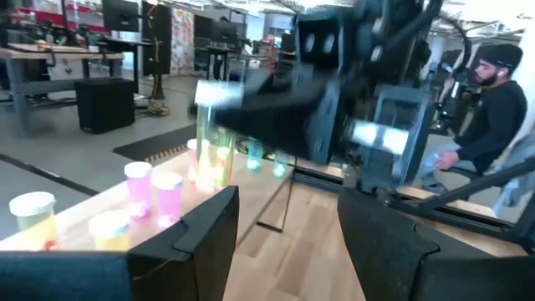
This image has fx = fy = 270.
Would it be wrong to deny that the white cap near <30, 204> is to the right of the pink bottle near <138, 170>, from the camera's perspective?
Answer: no
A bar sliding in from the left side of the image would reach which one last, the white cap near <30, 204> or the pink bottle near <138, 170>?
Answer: the pink bottle
